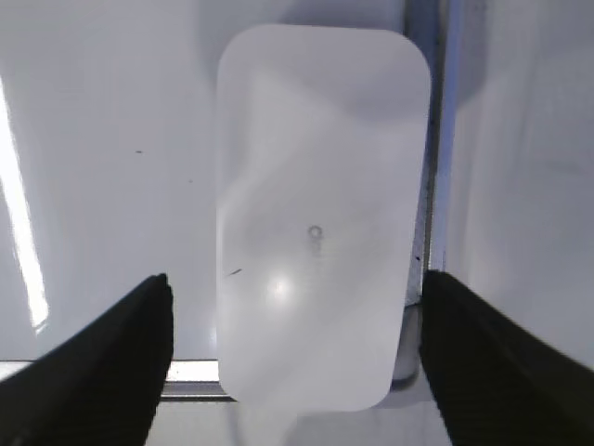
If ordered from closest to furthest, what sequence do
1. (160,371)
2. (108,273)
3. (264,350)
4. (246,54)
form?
(160,371) < (246,54) < (264,350) < (108,273)

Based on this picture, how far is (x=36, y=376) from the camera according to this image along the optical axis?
0.074 meters

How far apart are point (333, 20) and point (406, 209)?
2.60 inches

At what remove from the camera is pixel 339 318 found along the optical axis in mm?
153

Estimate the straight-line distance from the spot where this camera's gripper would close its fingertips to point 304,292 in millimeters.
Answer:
28

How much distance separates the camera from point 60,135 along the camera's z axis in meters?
0.164

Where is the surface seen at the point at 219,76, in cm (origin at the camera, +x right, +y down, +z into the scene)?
(-2.3, -3.8, 13.3)

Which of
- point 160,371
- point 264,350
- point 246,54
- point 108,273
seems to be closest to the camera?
point 160,371

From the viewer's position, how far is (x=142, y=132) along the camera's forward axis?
0.163 metres

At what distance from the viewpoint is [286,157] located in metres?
0.136

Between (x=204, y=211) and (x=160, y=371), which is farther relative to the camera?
(x=204, y=211)

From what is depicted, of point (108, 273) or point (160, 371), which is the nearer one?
point (160, 371)

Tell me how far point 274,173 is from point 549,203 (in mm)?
109

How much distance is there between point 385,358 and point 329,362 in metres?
0.020

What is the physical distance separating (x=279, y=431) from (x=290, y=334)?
8.7cm

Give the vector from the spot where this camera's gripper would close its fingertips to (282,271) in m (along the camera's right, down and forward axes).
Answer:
(-0.004, -0.004, 0.026)

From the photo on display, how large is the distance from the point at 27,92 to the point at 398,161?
12.8 cm

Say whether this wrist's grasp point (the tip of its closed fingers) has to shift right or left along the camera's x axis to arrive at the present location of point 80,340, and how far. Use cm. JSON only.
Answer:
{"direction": "left", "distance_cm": 3.9}

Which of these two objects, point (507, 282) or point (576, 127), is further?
point (507, 282)

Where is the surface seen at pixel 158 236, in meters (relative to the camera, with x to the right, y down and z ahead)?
(-0.054, 0.012, 0.176)

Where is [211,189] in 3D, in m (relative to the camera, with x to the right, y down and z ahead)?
(-0.033, -0.006, 0.169)

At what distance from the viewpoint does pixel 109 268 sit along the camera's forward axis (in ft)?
0.594

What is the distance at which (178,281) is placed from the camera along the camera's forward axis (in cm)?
18.2

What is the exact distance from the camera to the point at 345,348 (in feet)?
0.518

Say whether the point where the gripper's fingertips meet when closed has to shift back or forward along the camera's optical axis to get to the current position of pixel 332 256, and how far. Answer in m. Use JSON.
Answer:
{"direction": "forward", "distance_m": 0.024}

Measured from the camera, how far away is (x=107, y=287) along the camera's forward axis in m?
0.184

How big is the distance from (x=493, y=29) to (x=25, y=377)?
16.0cm
